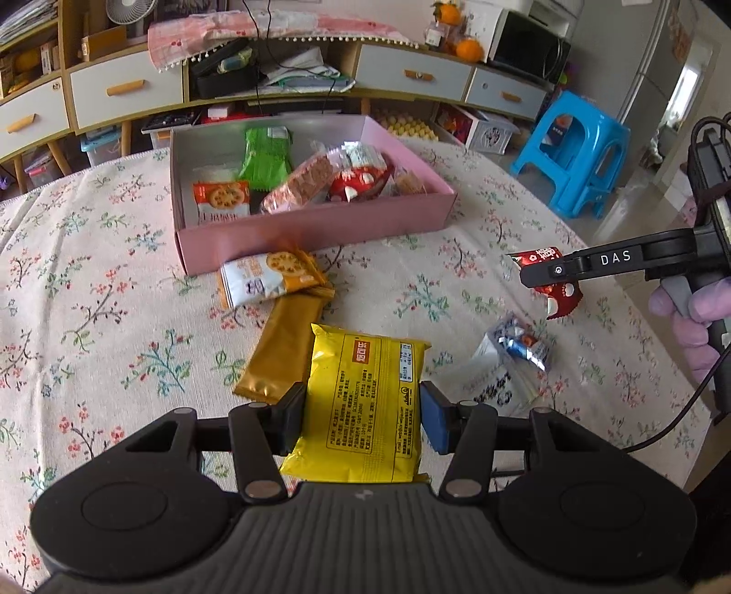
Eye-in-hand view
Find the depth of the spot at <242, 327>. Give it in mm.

221

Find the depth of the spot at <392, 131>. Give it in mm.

1199

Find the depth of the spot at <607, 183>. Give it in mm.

1121

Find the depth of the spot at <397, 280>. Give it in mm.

281

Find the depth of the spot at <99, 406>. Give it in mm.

162

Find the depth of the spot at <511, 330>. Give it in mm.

254

